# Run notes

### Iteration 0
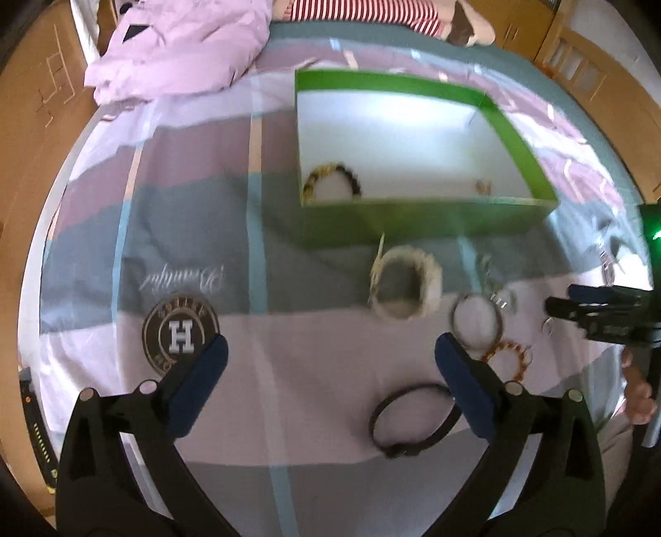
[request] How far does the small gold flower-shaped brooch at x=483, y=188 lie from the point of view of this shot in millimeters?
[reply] 269 millimetres.
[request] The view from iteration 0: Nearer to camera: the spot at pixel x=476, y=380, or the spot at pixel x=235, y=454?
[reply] The spot at pixel x=476, y=380.
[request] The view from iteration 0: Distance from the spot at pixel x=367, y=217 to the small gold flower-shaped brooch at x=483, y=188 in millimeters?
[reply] 196 millimetres.

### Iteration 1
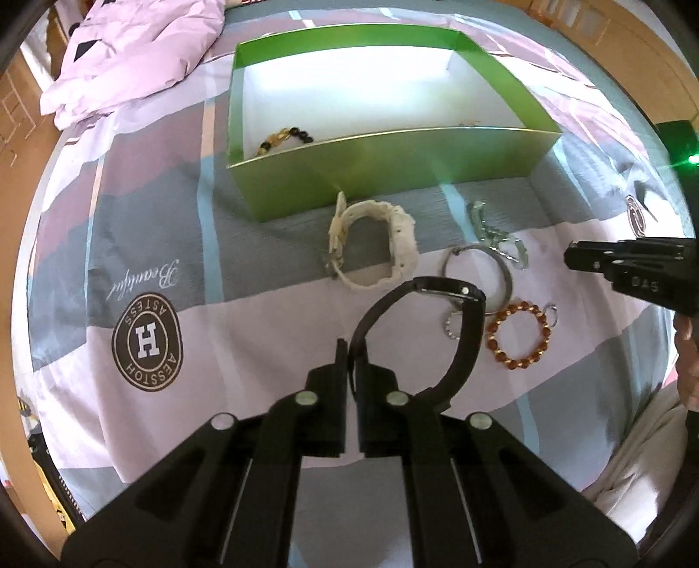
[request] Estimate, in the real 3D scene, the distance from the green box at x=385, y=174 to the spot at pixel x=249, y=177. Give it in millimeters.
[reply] 95 millimetres.
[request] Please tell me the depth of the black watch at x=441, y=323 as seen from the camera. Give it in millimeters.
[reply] 182 millimetres.
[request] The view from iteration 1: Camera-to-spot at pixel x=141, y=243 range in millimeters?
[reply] 195 millimetres.
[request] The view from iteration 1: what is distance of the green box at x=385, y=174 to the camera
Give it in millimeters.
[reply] 184 millimetres.

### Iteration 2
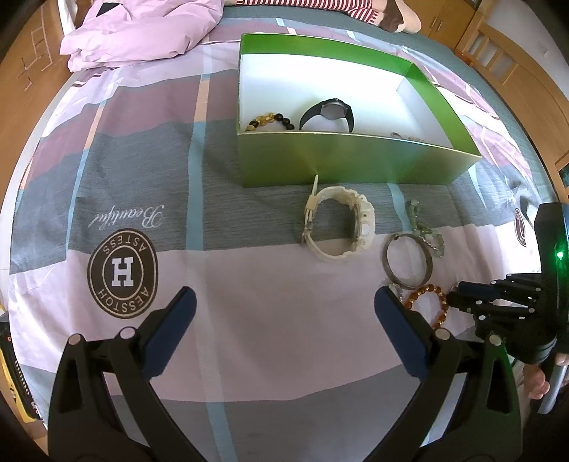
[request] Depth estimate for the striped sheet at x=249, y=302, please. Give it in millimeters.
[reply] 162 millimetres.
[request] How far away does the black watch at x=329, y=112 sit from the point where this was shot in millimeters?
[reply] 232 millimetres.
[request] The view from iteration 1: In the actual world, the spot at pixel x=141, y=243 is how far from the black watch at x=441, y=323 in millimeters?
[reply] 269 millimetres.
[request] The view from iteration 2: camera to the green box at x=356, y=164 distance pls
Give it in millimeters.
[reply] 180 millimetres.
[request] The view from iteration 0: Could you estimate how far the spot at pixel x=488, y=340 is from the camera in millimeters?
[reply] 201 millimetres.
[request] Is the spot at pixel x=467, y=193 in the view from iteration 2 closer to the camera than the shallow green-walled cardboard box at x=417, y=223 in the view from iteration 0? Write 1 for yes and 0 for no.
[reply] 0
